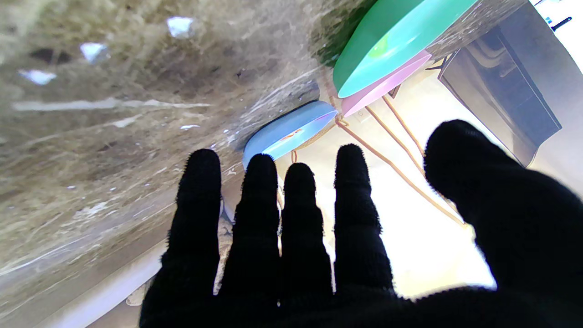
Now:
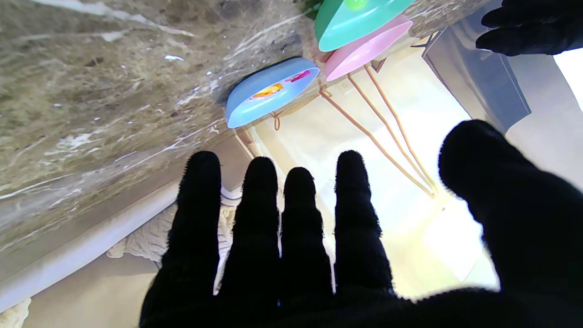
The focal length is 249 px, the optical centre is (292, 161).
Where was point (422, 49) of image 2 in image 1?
[438, 71]
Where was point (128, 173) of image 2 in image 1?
[147, 222]
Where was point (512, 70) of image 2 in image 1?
[535, 84]
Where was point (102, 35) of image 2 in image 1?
[114, 123]
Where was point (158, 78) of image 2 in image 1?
[174, 145]
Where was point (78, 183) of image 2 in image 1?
[97, 240]
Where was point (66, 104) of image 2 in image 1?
[81, 184]
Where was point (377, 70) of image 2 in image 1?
[393, 96]
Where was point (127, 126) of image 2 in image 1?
[144, 188]
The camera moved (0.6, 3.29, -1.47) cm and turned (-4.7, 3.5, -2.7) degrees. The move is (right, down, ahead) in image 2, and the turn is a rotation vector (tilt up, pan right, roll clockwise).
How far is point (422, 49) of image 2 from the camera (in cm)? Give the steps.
In image 1: (438, 71)
Lens distortion: small
With the camera's turn undone = (438, 71) rotated by (4.7, -3.5, 2.7) degrees = (427, 57)
Shift in y = 57 - 49 = 8 px, too small to triangulate
Depth ≈ 79.5 cm
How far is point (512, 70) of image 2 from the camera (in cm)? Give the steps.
In image 1: (535, 84)
Lens distortion: small
With the camera's turn undone = (535, 84) rotated by (4.7, -3.5, 2.7) degrees = (516, 77)
Shift in y = 77 - 70 = 7 px, too small to triangulate
Depth ≈ 82.3 cm
